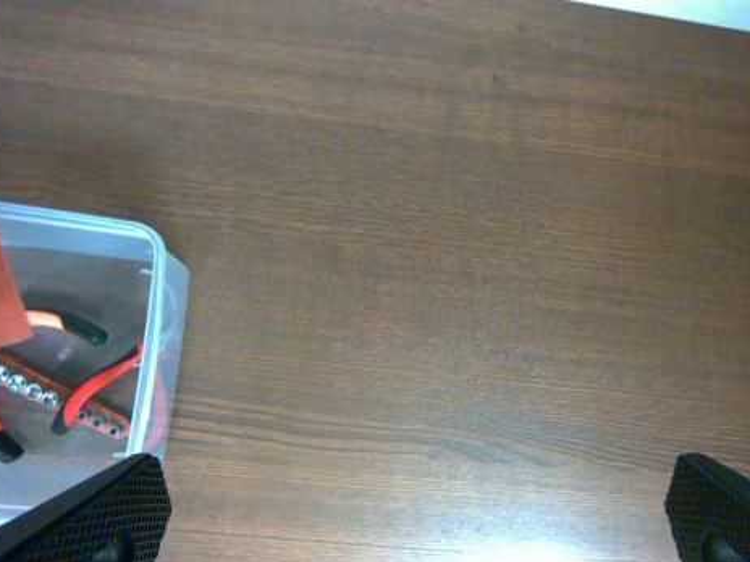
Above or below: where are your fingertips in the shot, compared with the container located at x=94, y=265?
Below.
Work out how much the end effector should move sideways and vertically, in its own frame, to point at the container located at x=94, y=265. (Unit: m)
0.252 metres left; 0.083 metres down.
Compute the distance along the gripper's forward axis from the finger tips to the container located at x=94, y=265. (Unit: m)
Roughly 0.309 metres.
